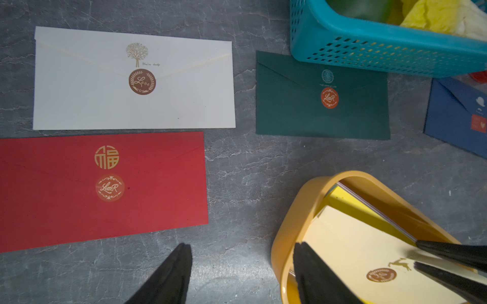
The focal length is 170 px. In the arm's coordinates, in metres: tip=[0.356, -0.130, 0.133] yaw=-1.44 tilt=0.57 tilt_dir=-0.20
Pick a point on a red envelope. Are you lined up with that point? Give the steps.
Red envelope: at (105, 190)
Going straight down, the gripper lands at: (221, 202)
Offset right in the image ≈ -0.133 m
Offset up in the image ≈ 0.018 m
Image right, in the arm's axes = (cos(yaw), sin(yaw)) = (cos(-1.44), sin(-1.44)) = (0.130, -0.991)
Image up, in the arm's axes = (-sin(yaw), cos(yaw)) = (0.991, 0.130)
Move = offset right · image right + offset up · image up = -0.133 · (0.130, -0.991) + 0.018 · (0.991, 0.130) = (0.001, 0.134) m
Goal = tip + move = (0.356, -0.130) + (0.001, 0.134) = (0.357, 0.004) m
Length of the move = √(0.001² + 0.134²) = 0.134 m
Lined up (within 0.02 m)? 0.134 ≥ 0.02, so no
